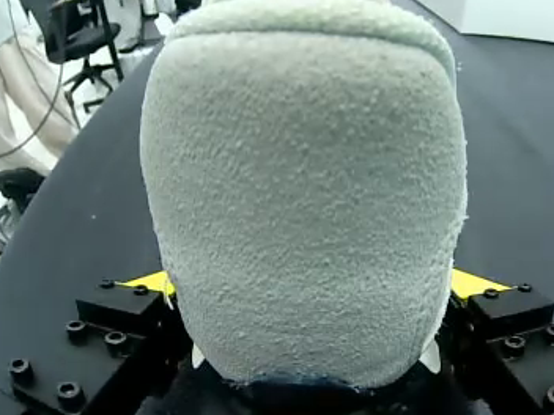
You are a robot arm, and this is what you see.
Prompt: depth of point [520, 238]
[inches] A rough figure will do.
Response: approx. 5 in

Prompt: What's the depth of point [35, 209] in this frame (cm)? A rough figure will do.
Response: approx. 19 cm

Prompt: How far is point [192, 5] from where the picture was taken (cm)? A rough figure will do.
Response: approx. 205 cm

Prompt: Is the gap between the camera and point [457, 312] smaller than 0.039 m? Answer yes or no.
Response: no

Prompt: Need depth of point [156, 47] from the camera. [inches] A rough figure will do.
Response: approx. 15 in

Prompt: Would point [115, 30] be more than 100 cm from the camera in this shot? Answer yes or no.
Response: yes

